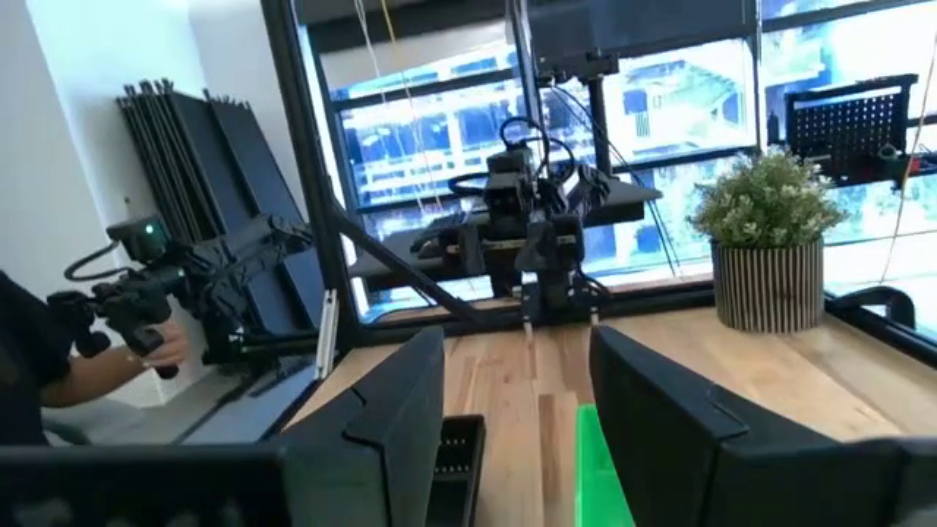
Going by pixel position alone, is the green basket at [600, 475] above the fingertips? No
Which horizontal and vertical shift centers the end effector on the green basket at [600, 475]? Right by 9.7 centimeters, down by 25.8 centimeters
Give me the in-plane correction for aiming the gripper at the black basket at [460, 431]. Left by 2.5 centimeters, down by 24.1 centimeters
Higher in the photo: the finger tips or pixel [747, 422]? The finger tips
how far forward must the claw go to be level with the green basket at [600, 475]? 22.4 centimeters
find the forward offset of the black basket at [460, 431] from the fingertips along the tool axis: 26.0 centimeters
